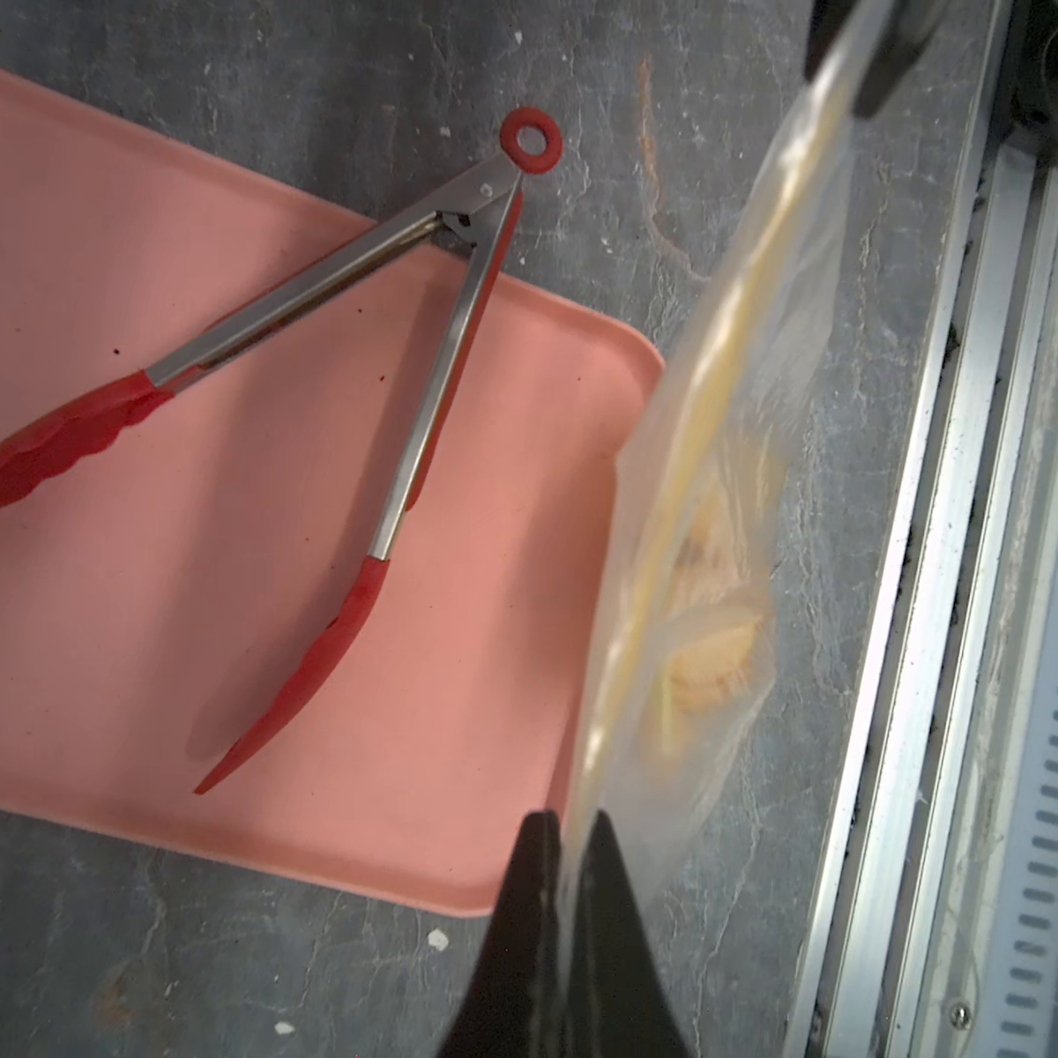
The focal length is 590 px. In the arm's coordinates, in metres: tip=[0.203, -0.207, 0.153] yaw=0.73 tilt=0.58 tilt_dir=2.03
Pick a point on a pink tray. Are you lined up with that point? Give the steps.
Pink tray: pixel (6, 248)
Spot straight below the gripper: (502, 682)
Gap right in the picture ≈ -0.179 m
Gap up in the picture ≈ 0.151 m
Picture right, in the arm's axes = (cos(yaw), sin(yaw)) = (cos(0.73), sin(0.73)) = (0.745, 0.667)
Picture up, in the arm's axes = (-sin(yaw), cos(yaw)) = (-0.667, 0.745)
Move = gap right × picture right + gap up × picture up = -0.179 × (0.745, 0.667) + 0.151 × (-0.667, 0.745) = (-0.234, -0.007) m
New position = tip + move = (0.203, -0.207) + (-0.234, -0.007) = (-0.031, -0.214) m
Distance to move = √((-0.234)² + (-0.007)²) = 0.234 m
Lined up (within 0.02 m)? 0.234 ≥ 0.02, so no
